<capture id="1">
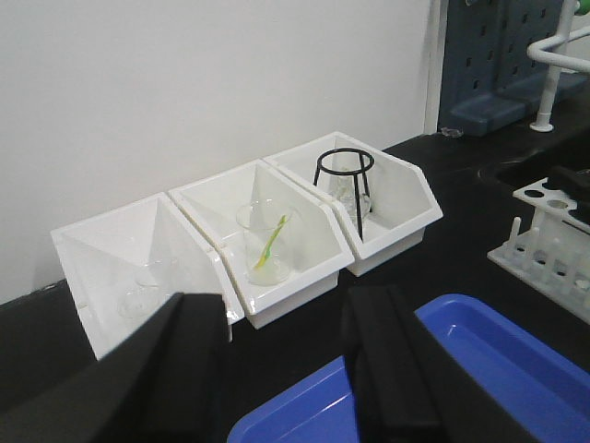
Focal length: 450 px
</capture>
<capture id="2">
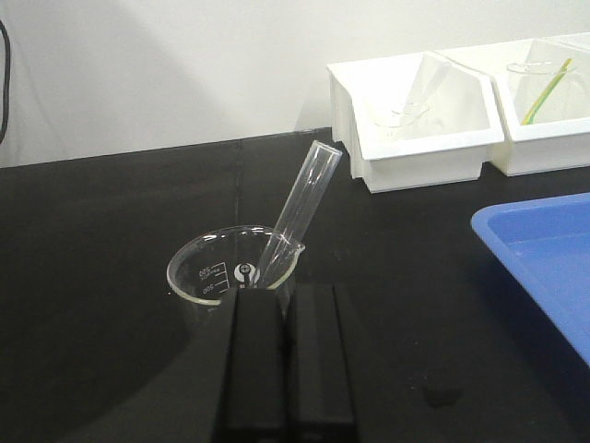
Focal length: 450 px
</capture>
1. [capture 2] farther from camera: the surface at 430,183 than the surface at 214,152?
no
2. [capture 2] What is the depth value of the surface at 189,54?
71.6 cm or so.
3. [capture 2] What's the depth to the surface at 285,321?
Roughly 9.9 cm from the viewpoint.
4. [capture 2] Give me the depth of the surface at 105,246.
Somewhere near 49.8 cm.
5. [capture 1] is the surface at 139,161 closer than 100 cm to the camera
yes
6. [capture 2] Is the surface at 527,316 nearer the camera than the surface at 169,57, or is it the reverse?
The surface at 527,316.
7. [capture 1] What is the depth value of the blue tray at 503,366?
I'd say 50.8 cm.
